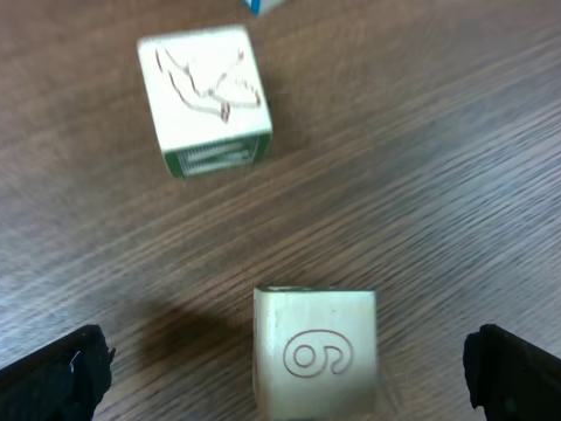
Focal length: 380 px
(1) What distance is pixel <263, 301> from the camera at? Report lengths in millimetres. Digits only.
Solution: 97
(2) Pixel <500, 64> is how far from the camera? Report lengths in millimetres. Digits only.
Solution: 155
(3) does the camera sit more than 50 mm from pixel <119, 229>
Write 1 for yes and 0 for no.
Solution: 1
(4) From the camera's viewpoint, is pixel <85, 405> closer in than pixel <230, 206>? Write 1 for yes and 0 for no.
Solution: 1
